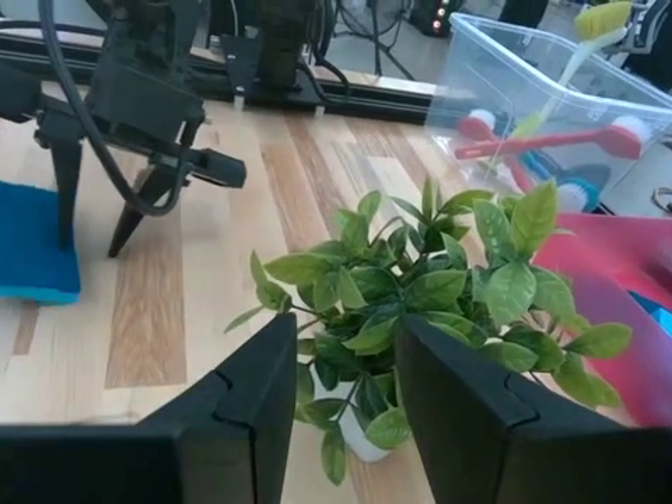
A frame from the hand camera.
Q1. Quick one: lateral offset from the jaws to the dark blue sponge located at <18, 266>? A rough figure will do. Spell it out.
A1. left: eight inches

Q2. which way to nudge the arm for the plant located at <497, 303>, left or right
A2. right

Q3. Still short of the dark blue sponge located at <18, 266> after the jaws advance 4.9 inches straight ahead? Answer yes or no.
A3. yes

